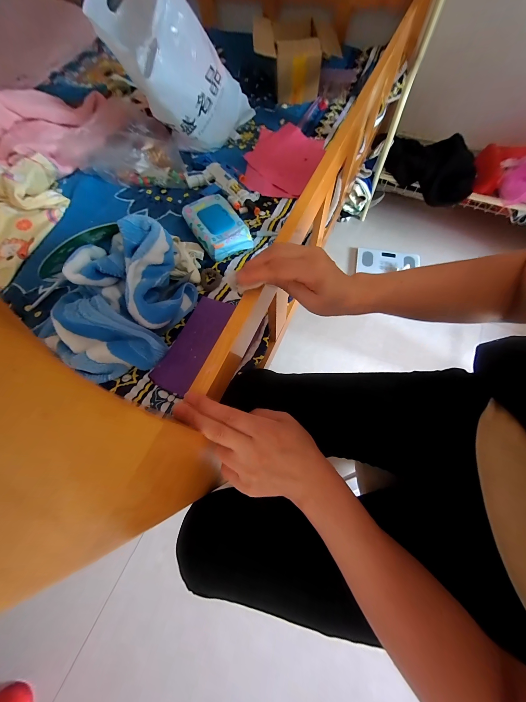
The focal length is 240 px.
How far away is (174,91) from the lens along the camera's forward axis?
0.565 metres

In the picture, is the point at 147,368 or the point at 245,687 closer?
the point at 147,368

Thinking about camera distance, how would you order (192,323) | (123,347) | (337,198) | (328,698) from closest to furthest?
(123,347), (192,323), (337,198), (328,698)

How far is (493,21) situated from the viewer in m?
0.797

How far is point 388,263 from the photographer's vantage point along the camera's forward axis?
97.6 centimetres

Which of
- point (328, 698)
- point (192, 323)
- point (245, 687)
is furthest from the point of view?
point (328, 698)

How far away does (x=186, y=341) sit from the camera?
476 mm

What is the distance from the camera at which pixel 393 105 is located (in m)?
0.858

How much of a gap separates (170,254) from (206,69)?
53.7cm

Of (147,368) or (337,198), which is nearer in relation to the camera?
(147,368)

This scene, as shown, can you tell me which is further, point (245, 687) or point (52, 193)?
point (245, 687)

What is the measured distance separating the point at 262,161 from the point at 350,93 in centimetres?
48.3

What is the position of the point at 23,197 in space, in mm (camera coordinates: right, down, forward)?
(-626, -402, 624)

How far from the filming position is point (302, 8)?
880 millimetres

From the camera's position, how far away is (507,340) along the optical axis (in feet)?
1.079

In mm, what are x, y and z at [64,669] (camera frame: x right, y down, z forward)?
(-514, 822, 616)

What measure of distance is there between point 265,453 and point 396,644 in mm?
192

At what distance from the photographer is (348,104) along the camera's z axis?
80.2 cm

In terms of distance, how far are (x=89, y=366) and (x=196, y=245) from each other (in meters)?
0.344

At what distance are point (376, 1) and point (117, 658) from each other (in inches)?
86.11

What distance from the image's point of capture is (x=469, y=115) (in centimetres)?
110.7

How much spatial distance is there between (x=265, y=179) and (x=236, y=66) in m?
0.632

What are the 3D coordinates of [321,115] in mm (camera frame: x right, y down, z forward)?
(199, -796, 807)
